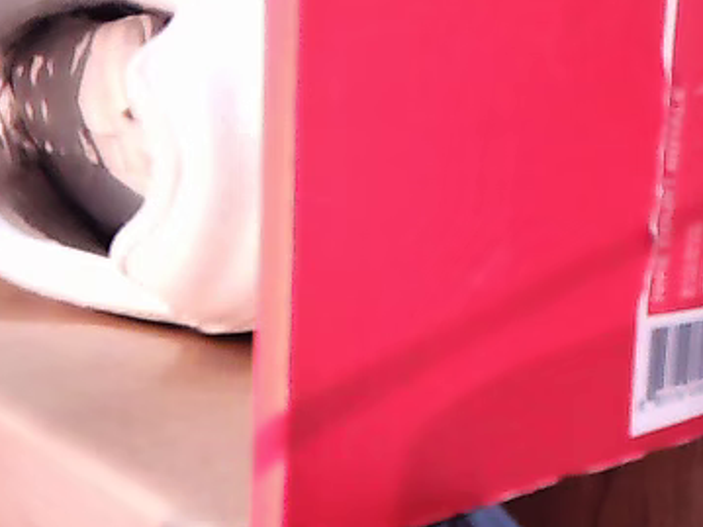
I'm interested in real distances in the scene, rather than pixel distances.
From point [402, 32] to point [576, 353] it is 5.3 centimeters.
The distance from point [506, 226] to point [249, 79] is 6.0 centimeters.
Straight-line distance, point [337, 2] to point [539, 484]: 7.1 centimeters.
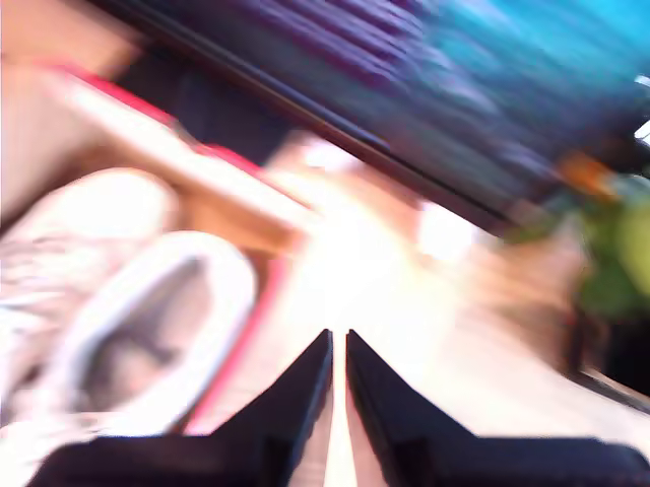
From point [261, 276] to point [276, 159] it is 11.5 centimeters.
The distance from point [188, 346] to point [262, 199] is 12.1 centimeters.
Straight-line distance, point [157, 236] to point [277, 330]: 11.7 centimeters.
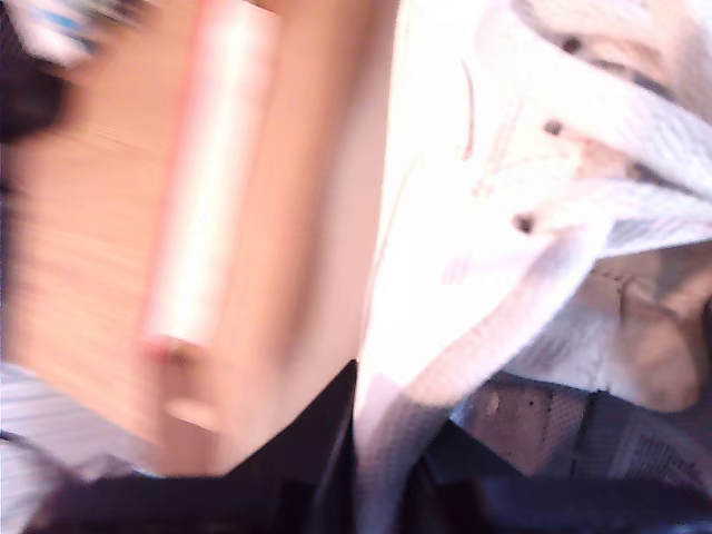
From point [387, 487] to point [462, 495] it is 3.6 centimeters.
The distance from point [396, 454] to point [154, 516] is 5.0 centimeters.
Straight-line distance, point [457, 513] to point [401, 511]: 3.6 centimeters.
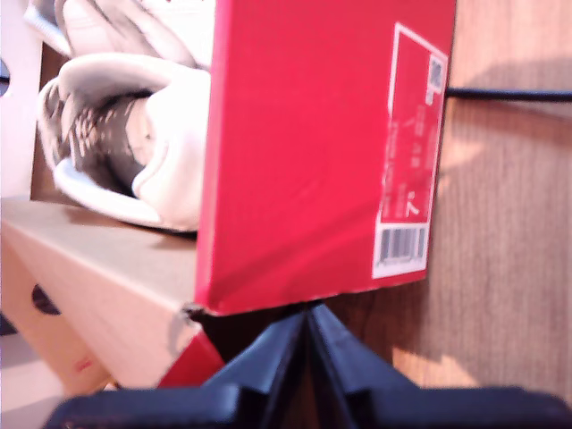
From point [486, 334] to point [315, 191] it is 10.0 centimeters.
The distance from point [472, 108] to point [278, 62] is 9.8 centimeters.
Straight-line distance, point [238, 228] to point [441, 344]: 11.9 centimeters.
